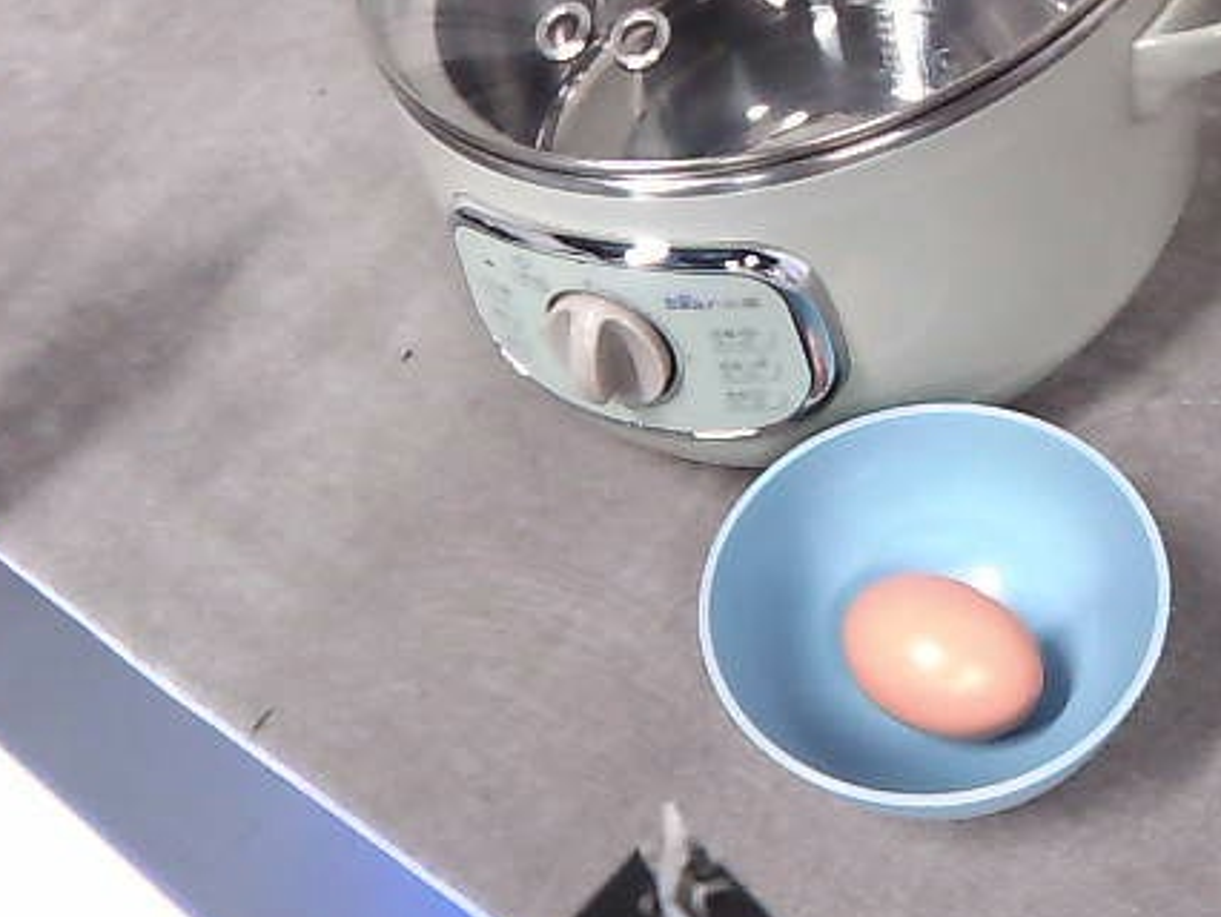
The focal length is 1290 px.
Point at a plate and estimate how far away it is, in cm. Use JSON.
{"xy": [812, 548], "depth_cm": 38.1}
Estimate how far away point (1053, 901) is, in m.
0.34
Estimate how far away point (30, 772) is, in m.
0.45
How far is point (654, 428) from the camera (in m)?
0.39
